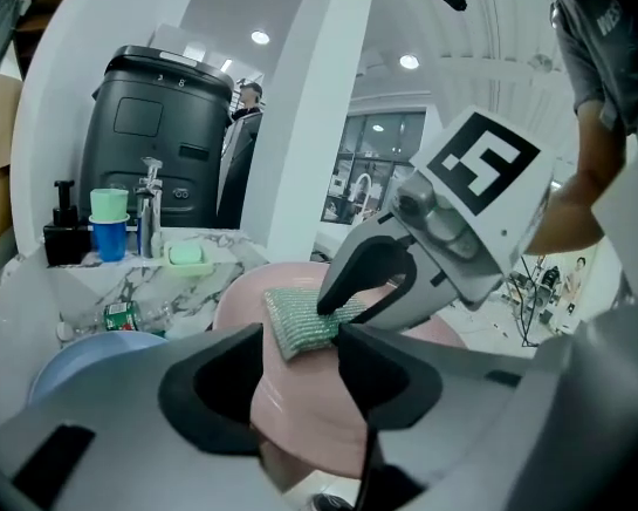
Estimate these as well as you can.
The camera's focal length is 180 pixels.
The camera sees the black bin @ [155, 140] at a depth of thirty-seven centimetres.
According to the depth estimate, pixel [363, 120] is five hundred twenty-one centimetres from the camera.
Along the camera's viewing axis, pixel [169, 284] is twenty-seven centimetres out.
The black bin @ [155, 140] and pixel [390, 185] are five hundred ninety-three centimetres apart.
